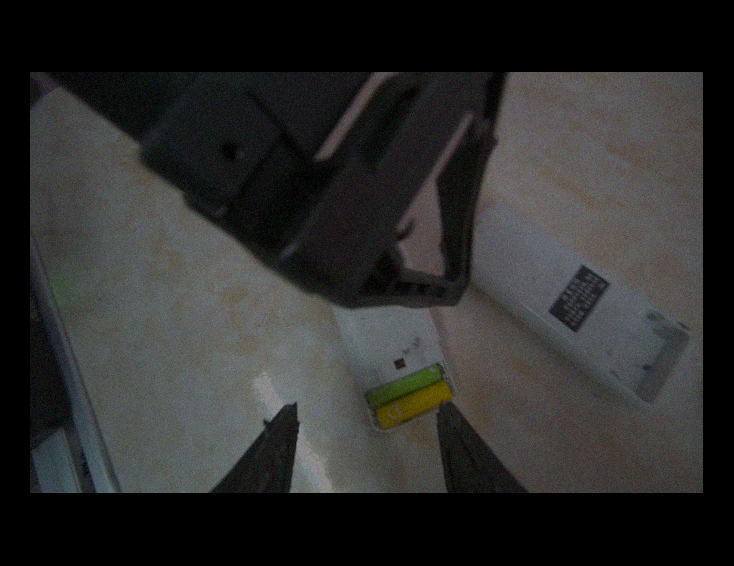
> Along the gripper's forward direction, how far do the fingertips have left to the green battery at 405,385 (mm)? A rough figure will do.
30 millimetres
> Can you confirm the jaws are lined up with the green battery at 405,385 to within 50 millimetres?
Yep
